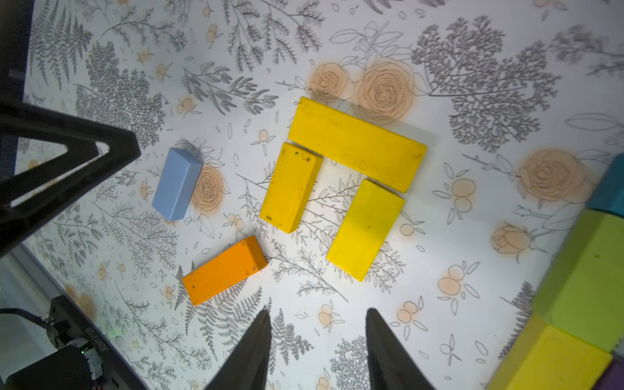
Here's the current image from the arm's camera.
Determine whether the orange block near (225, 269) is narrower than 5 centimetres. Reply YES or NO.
YES
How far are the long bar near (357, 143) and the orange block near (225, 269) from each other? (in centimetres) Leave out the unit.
14.8
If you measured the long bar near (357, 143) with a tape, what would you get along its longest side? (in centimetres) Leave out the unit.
8.9
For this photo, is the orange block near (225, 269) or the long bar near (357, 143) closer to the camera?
long bar
